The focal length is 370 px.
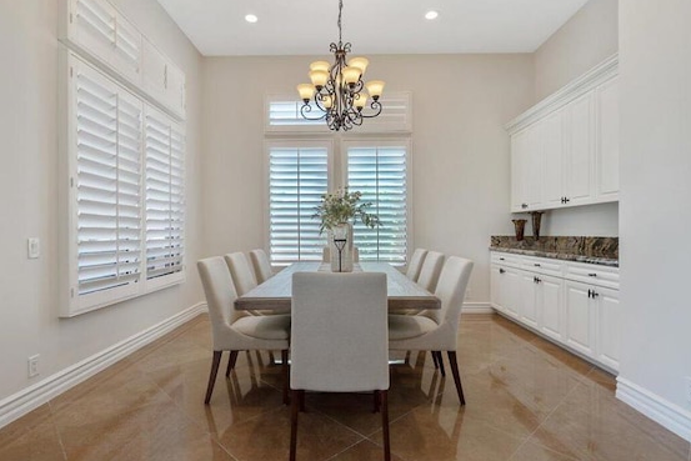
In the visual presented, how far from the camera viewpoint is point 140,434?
2.11 metres

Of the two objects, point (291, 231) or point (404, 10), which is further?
point (291, 231)

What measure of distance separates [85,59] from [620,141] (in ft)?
13.1

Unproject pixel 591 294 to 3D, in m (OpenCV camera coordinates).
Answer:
(2.08, 0.54, 3.19)

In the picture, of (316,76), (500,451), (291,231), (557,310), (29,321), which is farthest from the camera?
(291,231)

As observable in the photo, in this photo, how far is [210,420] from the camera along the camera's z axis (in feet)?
7.43

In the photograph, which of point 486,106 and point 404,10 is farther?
point 486,106

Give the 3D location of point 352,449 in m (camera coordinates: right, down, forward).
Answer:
(0.04, 1.16, 1.98)

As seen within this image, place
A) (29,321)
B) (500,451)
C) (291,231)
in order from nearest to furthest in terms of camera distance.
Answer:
(500,451)
(29,321)
(291,231)

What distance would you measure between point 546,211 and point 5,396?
17.6ft

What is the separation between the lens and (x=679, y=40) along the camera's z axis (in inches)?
87.0

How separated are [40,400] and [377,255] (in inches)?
146

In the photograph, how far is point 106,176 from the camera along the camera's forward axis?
3008 mm

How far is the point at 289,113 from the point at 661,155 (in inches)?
160

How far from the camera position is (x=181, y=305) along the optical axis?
179 inches

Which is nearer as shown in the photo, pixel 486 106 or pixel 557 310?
pixel 557 310

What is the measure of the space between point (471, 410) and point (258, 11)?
14.4 ft

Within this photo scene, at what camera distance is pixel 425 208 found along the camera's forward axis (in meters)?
5.17

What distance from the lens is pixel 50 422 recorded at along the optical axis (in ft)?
7.24

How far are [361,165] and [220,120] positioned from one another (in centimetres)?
209

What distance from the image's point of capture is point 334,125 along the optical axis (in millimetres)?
3479

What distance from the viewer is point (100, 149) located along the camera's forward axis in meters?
2.94

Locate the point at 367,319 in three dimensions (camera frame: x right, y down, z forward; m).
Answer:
(0.11, 0.44, 1.83)
